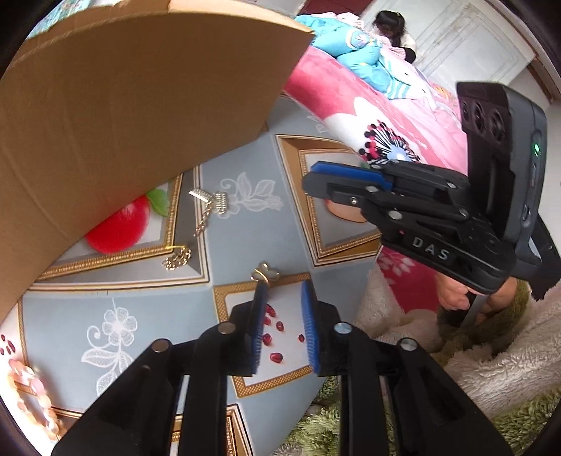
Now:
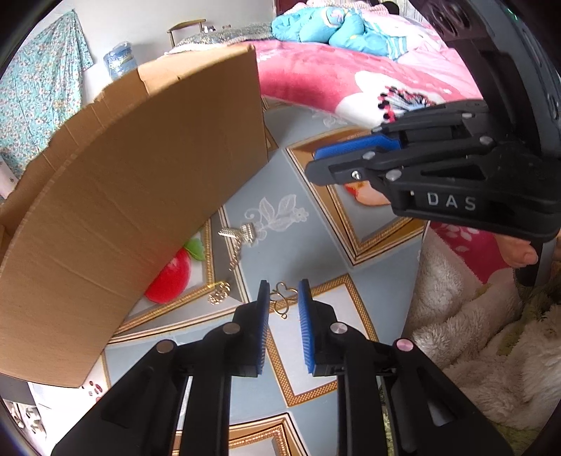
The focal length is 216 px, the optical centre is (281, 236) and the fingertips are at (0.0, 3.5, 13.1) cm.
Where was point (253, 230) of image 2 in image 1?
[226, 201]
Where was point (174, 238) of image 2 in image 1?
[146, 181]
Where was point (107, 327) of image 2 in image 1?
[33, 269]
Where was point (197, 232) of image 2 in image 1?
[166, 183]
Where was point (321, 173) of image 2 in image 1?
[317, 185]
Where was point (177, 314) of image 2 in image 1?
[122, 270]
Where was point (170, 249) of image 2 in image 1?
[134, 192]
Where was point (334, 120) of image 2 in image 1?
[325, 129]
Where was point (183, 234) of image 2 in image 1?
[154, 180]
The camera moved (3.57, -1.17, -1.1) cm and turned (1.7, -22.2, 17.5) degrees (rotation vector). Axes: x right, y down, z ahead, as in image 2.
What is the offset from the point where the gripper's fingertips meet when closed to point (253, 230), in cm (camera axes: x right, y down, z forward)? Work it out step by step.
Same point in image 1: (226, 201)
Lens distortion: small
Without the rotation = (226, 201) rotated by (-1.7, 22.2, -17.5) degrees = (303, 213)
Shift in x = 303 - 253 = 50 px
Pixels from centre = 303 - 281 = 22 px
Depth = (focal length * move right - pixels from centre * move ahead) / shift = (216 * 3.57 - 22 * (-1.1)) / 50 = (771.12 - (-24.2)) / 50 = 795.32 / 50 = 15.9 cm
Right of the camera = (x - centre x) * depth / focal length = (253 - 281) * 15.9 / 216 = -2.1 cm
Down from the camera = (y - centre y) * depth / focal length = (230 - 236) * 15.9 / 216 = -0.4 cm
From the fingertips = (right, down, depth) - fingertips = (-2.1, -0.4, 15.9) - (0.0, 3.5, 13.1) = (-2.1, -3.9, 2.8) cm
Would closing now pinch that exact spot? no
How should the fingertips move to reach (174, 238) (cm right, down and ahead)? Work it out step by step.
Same point in image 1: (146, 181)
Lens distortion: too large to triangulate
Depth: about 14.4 cm
Right of the camera: about -7.8 cm
Down from the camera: about 0.2 cm
From the fingertips = (right, down, depth) - fingertips = (-7.8, 0.2, 14.4) - (0.0, 3.5, 13.1) = (-7.8, -3.3, 1.3) cm
Would closing now pinch that exact spot? no
